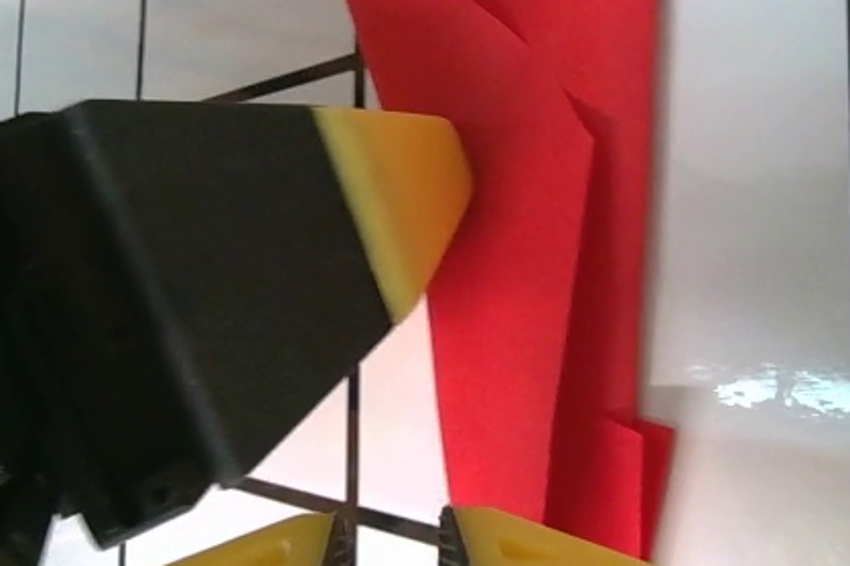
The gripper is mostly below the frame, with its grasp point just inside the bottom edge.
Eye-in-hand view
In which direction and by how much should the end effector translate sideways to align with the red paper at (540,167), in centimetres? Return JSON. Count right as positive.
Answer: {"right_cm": 2.7}
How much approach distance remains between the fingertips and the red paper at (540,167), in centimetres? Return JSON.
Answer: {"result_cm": 6.6}
